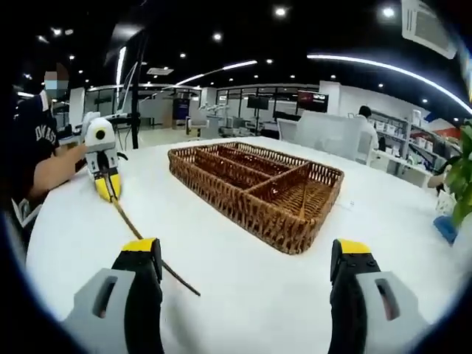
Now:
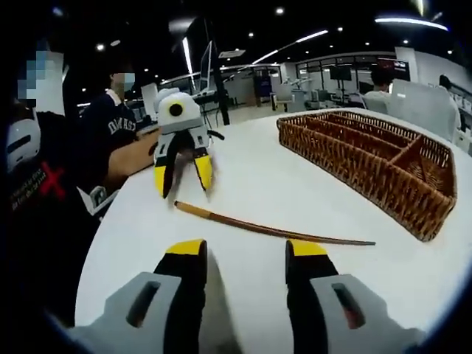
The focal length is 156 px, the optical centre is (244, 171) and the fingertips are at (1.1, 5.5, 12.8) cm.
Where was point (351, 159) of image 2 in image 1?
[215, 188]
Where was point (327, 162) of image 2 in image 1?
[200, 190]
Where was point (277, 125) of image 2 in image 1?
[168, 155]
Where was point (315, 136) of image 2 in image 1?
[190, 168]
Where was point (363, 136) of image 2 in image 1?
[238, 167]
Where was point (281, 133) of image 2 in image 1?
[170, 163]
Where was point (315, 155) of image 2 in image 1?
[192, 184]
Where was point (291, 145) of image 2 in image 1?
[177, 173]
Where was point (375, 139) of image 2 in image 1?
[248, 170]
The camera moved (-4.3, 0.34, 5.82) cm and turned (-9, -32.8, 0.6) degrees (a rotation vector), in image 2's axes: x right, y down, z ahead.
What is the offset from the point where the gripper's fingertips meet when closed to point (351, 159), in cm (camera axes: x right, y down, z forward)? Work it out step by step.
Match in image 1: (215, 188)
Lens distortion: too large to triangulate
Depth ≈ 15.6 cm
Right of the camera ≈ 12.9 cm
Down from the camera ≈ -1.4 cm
Offset = (right, down, depth) − fingertips = (12.9, -1.4, 15.6) − (1.1, 5.5, 12.8) = (11.8, -6.9, 2.8) cm
Between the fingers? no
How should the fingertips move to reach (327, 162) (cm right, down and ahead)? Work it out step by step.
Match in image 1: (200, 190)
Lens distortion: too large to triangulate
Depth ≈ 20.4 cm
Right of the camera ≈ 12.0 cm
Down from the camera ≈ -1.2 cm
Offset = (right, down, depth) − fingertips = (12.0, -1.2, 20.4) − (1.1, 5.5, 12.8) = (10.9, -6.7, 7.6) cm
Between the fingers? no
